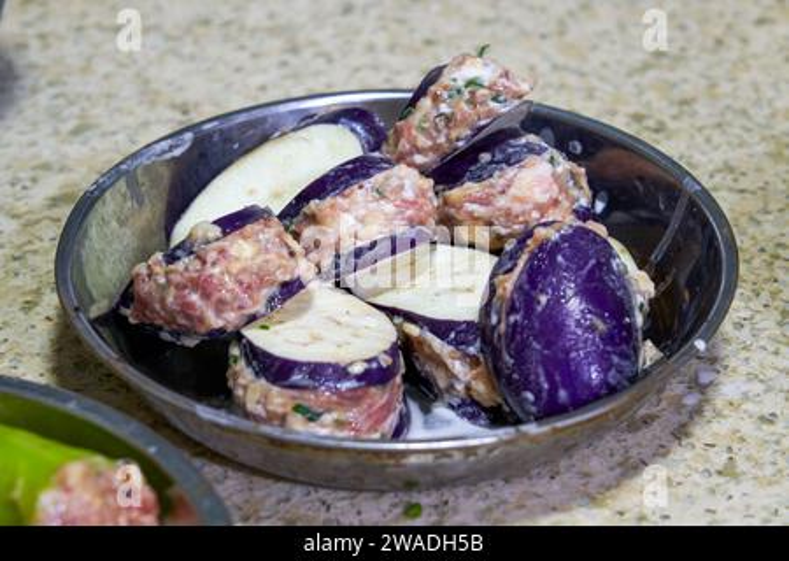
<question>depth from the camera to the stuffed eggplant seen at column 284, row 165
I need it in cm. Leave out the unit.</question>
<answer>66.1</answer>
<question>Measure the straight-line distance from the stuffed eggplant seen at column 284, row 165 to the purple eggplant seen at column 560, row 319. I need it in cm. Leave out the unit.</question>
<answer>13.8</answer>
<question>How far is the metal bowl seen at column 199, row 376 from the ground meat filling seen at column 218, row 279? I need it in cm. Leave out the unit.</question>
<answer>3.8</answer>
